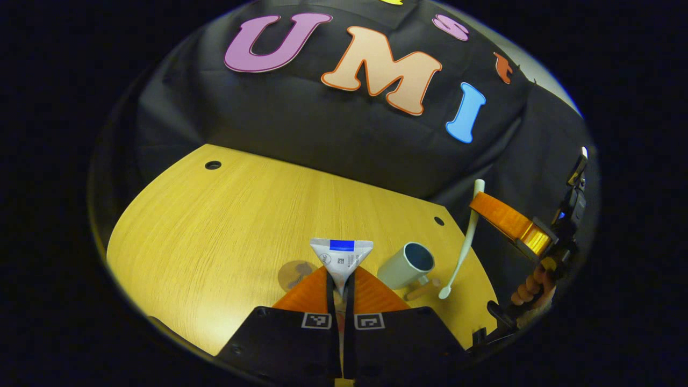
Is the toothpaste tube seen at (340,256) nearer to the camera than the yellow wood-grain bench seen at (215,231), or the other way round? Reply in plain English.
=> The toothpaste tube, by the look of it.
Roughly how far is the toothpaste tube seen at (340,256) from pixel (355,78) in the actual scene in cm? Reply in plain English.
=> Around 49.5cm.
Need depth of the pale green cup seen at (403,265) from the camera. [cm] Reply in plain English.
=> Close to 25.2cm.
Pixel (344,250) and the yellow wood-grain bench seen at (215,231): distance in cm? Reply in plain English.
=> Around 26.9cm.
